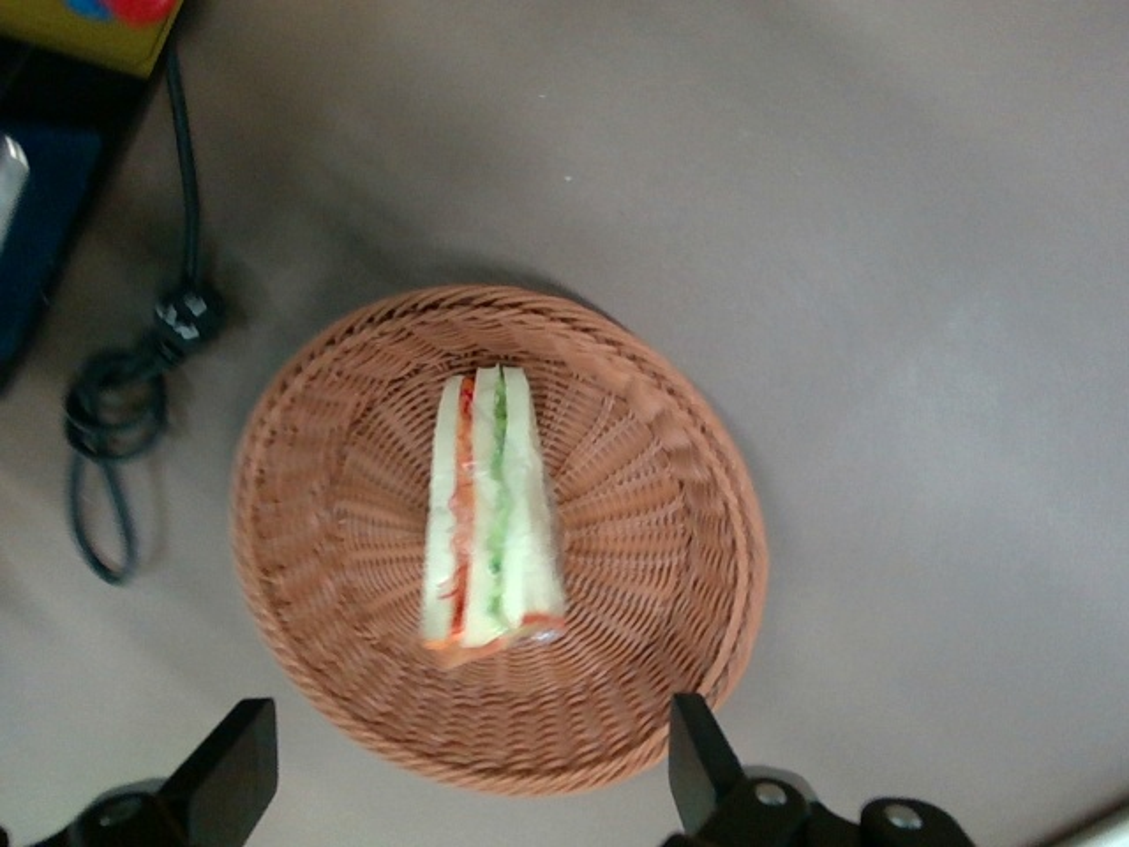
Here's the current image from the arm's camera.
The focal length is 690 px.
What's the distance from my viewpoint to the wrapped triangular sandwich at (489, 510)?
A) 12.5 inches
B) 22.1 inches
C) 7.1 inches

A) 12.5 inches

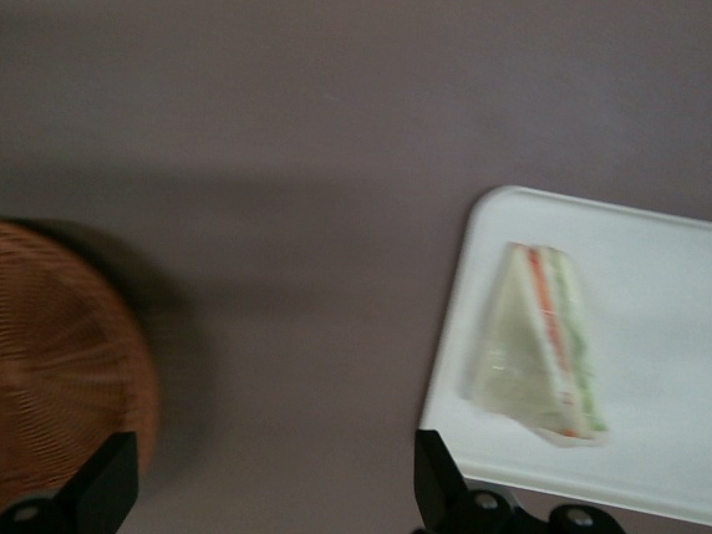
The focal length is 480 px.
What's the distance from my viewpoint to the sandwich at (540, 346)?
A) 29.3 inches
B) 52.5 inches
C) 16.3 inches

C) 16.3 inches

